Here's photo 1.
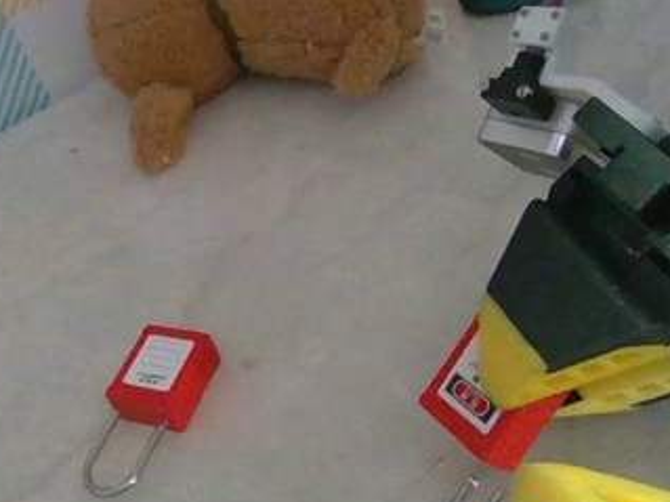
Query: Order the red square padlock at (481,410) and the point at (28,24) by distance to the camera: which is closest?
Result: the red square padlock at (481,410)
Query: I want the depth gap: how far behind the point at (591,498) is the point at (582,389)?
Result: 0.222 m
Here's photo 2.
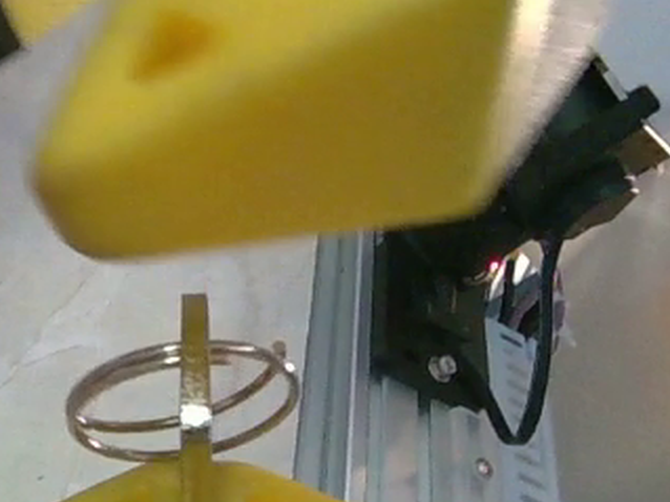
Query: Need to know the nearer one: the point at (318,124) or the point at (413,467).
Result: the point at (318,124)
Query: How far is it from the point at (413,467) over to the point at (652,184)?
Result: 0.451 m
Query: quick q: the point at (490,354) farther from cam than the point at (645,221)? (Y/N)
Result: N
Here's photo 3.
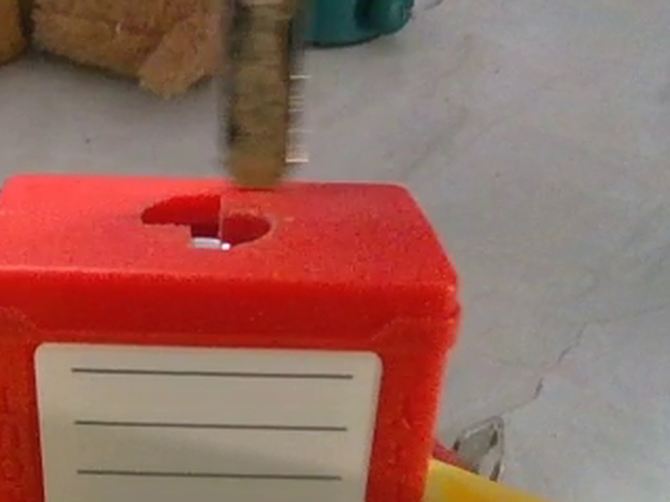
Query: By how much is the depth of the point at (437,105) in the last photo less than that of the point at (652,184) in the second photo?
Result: 0.259 m
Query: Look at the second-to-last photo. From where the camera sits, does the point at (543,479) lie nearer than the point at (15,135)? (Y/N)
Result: N
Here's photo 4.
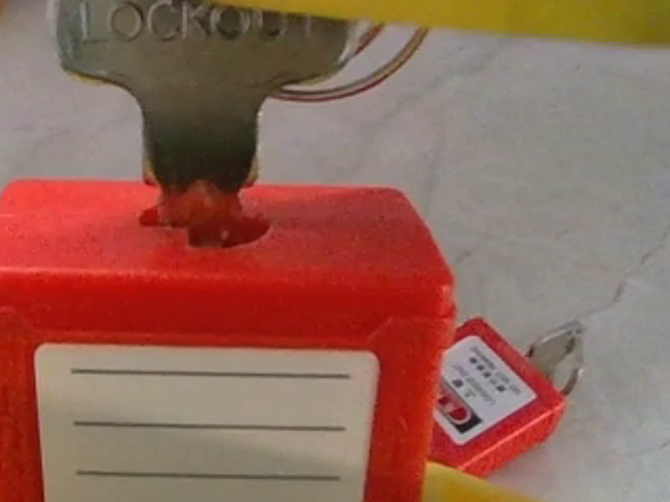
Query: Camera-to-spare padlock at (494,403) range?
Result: 0.257 m
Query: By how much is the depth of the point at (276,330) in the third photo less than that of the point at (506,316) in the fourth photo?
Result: 0.245 m
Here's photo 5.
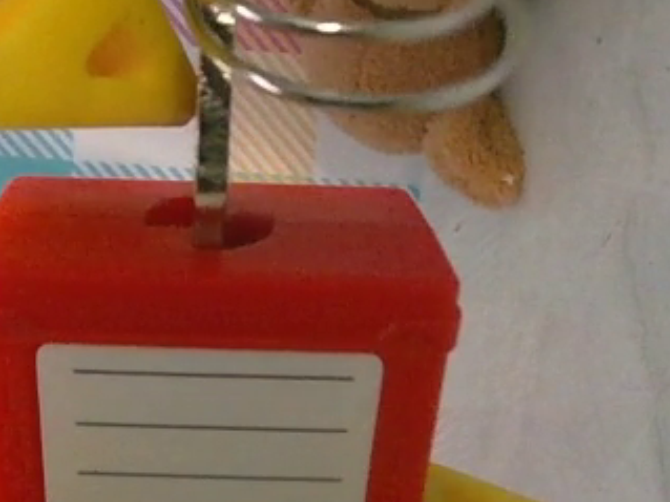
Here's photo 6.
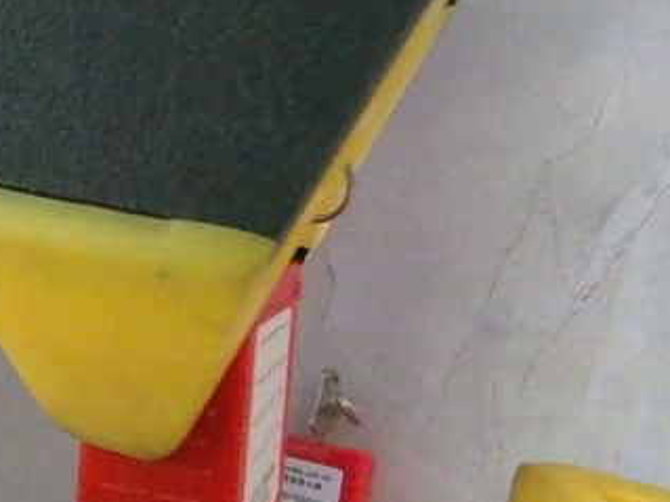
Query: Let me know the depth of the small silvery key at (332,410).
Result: 0.313 m
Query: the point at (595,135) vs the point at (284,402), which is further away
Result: the point at (595,135)
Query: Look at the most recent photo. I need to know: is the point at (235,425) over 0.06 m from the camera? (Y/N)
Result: Y
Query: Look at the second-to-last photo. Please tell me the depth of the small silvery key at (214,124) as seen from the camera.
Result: 0.066 m
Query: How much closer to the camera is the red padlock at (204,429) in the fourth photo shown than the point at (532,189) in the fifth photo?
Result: 0.367 m
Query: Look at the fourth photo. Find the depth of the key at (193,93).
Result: 0.063 m
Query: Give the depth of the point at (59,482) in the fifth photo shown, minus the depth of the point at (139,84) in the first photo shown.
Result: -0.486 m
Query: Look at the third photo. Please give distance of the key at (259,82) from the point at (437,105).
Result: 0.429 m
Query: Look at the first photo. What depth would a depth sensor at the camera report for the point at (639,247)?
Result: 0.271 m
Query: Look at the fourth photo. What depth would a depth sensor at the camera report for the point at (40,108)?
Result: 0.372 m
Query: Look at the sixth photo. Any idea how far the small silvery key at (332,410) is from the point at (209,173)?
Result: 0.255 m
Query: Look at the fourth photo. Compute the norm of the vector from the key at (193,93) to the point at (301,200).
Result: 0.016 m
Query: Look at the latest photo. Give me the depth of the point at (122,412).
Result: 0.086 m
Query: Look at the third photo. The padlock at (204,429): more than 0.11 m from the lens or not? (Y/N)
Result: N
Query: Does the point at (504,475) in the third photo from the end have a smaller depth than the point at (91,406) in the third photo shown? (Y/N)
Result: N
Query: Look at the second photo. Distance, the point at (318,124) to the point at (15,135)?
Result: 0.334 m
